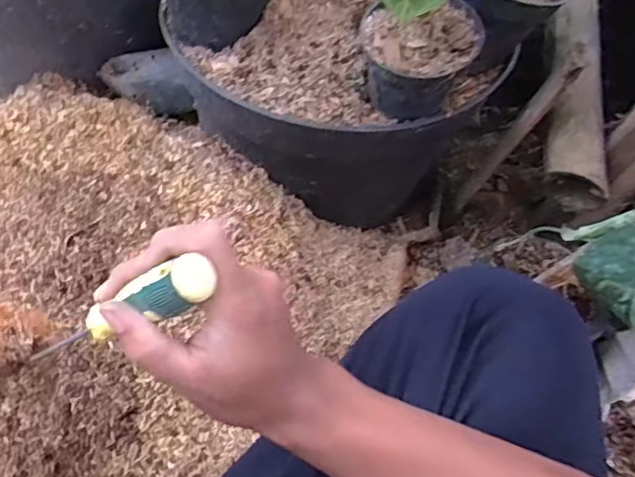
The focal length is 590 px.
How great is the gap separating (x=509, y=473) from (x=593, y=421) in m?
0.13

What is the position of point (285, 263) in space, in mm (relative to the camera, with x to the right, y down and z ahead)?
(-35, 24, 586)

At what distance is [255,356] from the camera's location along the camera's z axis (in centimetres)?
31.4

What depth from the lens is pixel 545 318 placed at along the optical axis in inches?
17.95

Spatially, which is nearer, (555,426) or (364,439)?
(364,439)

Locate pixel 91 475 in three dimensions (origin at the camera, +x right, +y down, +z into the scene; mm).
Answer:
(-214, 222, 541)

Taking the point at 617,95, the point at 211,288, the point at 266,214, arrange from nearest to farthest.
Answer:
the point at 211,288
the point at 266,214
the point at 617,95

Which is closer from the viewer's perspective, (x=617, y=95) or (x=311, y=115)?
(x=311, y=115)

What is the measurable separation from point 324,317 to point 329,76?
24.7 cm

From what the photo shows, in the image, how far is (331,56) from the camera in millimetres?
580

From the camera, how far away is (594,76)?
67.8 centimetres

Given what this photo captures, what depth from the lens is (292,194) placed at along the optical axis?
0.66m

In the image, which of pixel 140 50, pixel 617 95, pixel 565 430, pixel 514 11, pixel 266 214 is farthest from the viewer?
pixel 617 95

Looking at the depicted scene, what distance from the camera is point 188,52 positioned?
0.57 metres

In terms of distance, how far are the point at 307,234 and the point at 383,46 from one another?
0.23 meters

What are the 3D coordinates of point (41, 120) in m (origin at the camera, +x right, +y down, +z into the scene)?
(-0.316, -0.134, 0.625)

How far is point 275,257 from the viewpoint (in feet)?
1.90

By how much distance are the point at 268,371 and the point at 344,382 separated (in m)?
0.06

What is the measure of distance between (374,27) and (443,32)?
0.187 ft

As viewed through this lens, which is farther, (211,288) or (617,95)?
(617,95)

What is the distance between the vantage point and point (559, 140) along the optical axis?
2.037ft

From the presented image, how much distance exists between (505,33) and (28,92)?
51.7 centimetres

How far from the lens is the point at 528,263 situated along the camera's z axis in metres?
0.71
